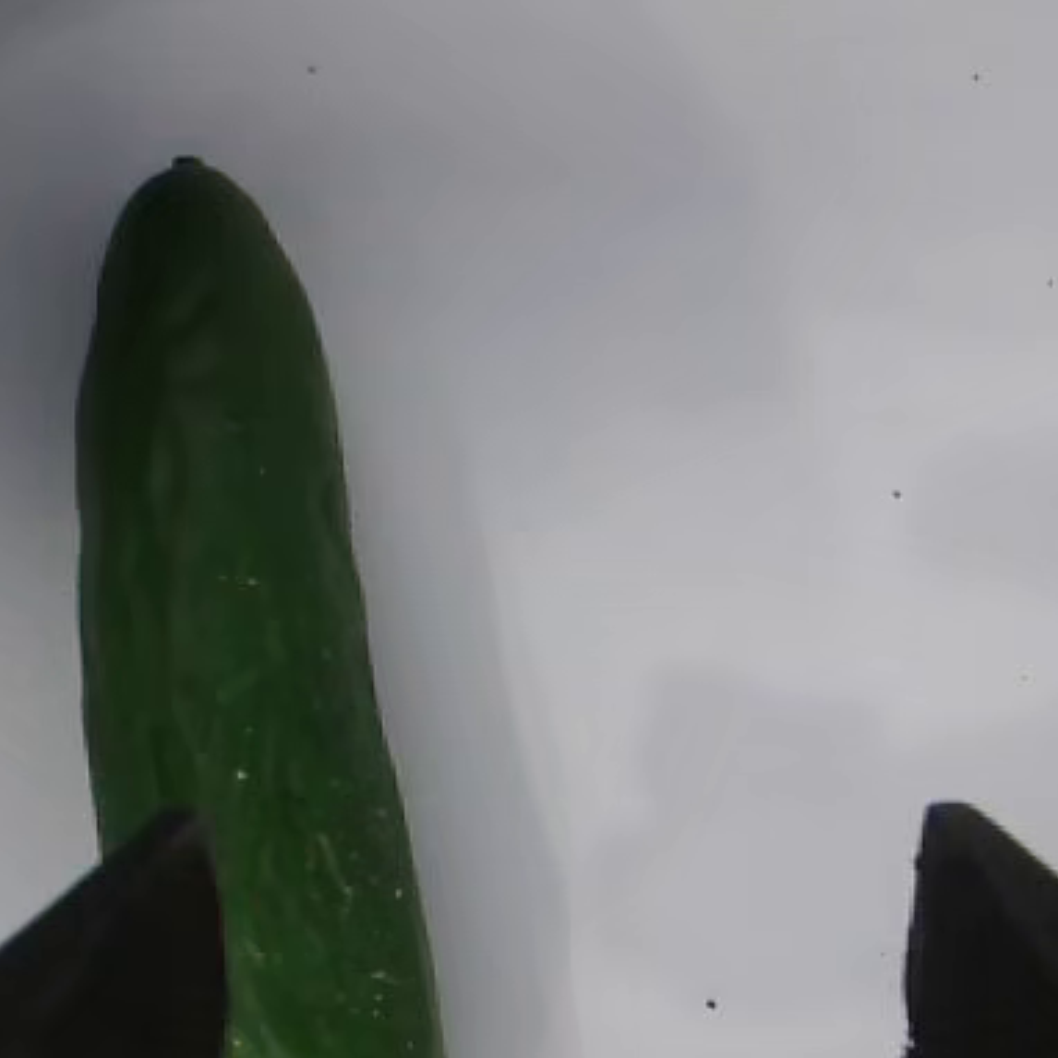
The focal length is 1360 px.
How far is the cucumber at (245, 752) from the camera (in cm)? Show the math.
Real span ~ 3.9 cm
Edges: (89, 780), (384, 728)
Span in the image = sqrt((384 - 89)**2 + (780 - 728)**2) = 300 px
Distance from the camera = focal length * real span / span in the image = 1360 * 3.9 / 300 = 17.7 cm
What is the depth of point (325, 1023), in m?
0.17
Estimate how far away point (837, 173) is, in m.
0.25
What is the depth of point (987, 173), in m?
0.26
